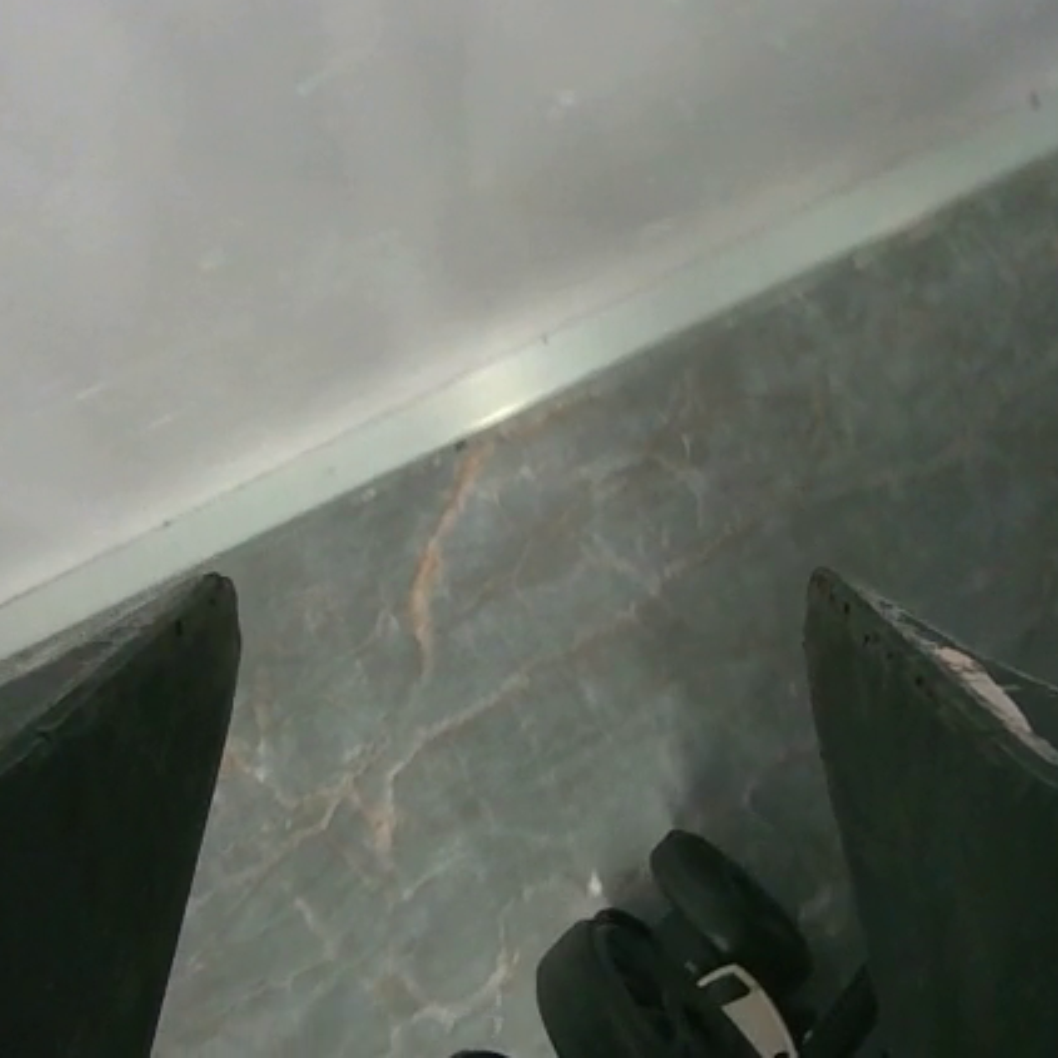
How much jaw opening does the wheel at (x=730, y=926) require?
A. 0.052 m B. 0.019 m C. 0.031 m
C.

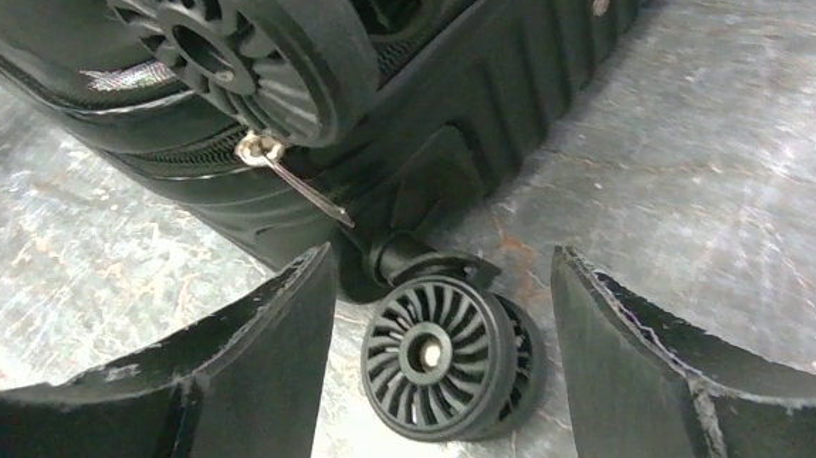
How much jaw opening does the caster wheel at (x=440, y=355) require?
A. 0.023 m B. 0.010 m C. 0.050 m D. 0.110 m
C.

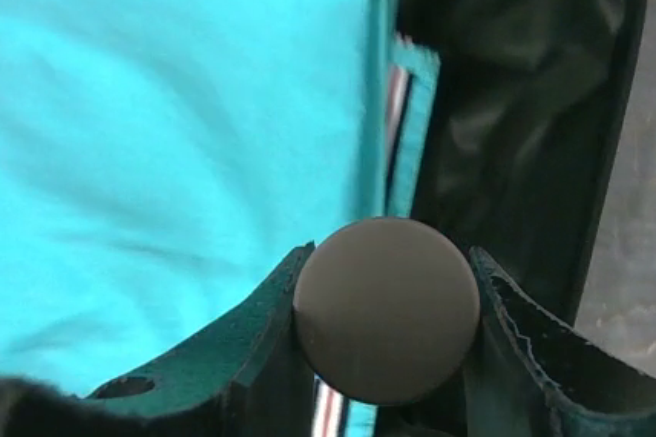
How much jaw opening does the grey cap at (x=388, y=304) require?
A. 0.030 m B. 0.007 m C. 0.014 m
A.

